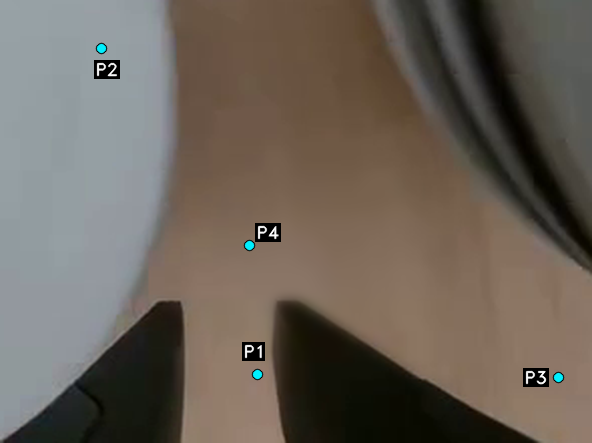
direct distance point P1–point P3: 7.7 cm
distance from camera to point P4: 16.4 cm
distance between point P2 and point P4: 6.0 cm
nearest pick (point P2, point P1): point P2
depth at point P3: 18.2 cm
